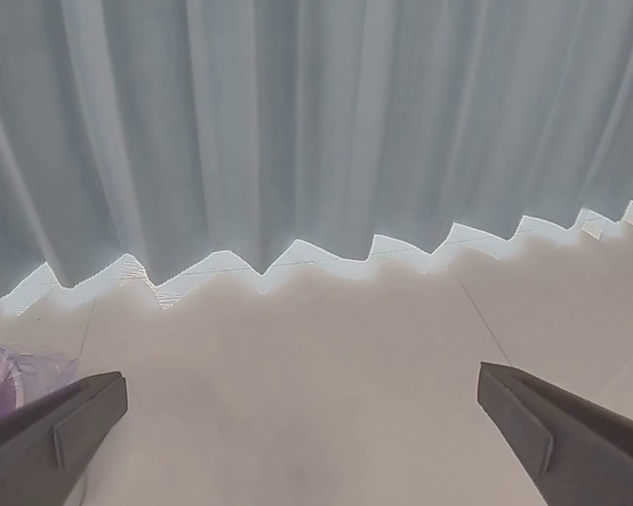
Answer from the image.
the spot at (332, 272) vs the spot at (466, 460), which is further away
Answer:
The spot at (332, 272).
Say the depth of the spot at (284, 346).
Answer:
Approximately 69.4 cm.
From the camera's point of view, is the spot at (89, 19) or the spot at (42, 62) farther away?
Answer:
The spot at (42, 62).
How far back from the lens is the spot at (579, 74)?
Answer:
Approximately 60.3 cm.
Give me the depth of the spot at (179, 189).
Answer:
Approximately 70.1 cm.
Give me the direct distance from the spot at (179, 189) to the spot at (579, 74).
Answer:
Approximately 80.2 cm.
